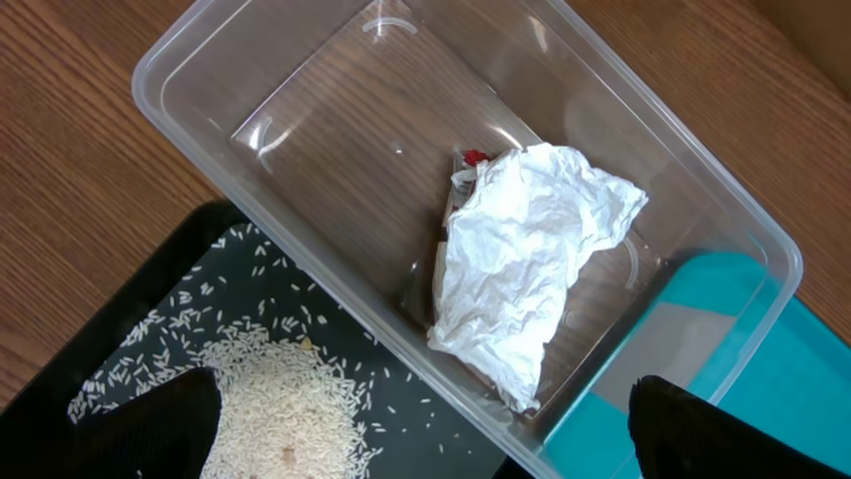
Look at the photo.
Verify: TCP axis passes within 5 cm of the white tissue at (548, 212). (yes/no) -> no
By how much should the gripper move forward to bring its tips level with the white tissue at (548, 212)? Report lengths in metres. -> 0.185 m
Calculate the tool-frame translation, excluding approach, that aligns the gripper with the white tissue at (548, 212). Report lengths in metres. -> right by 0.078 m, down by 0.033 m
